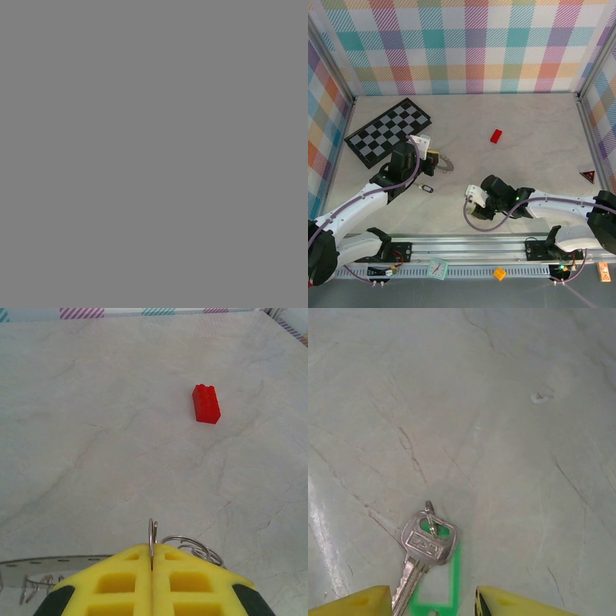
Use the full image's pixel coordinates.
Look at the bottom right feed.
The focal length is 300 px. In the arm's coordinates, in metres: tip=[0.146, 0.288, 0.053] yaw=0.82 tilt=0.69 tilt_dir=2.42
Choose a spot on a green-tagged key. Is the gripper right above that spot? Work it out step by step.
Green-tagged key: at (423, 548)
Where the gripper would land: (435, 589)
Error right in the picture ~ -0.005 m
Error up in the picture ~ 0.019 m
Picture right, in the arm's axes = (cos(yaw), sin(yaw)) = (cos(0.82), sin(0.82)) = (0.682, 0.731)
Picture up, in the arm's axes = (-sin(yaw), cos(yaw)) = (-0.731, 0.682)
Move = error right * picture right + error up * picture up = -0.005 * (0.682, 0.731) + 0.019 * (-0.731, 0.682) = (-0.017, 0.009) m
Target = tip + move = (0.146, 0.288) + (-0.017, 0.009) = (0.129, 0.297) m
Distance to move = sqrt((-0.017)**2 + 0.009**2) = 0.019 m
Lined up (within 0.02 m)? 0.019 < 0.02, so yes
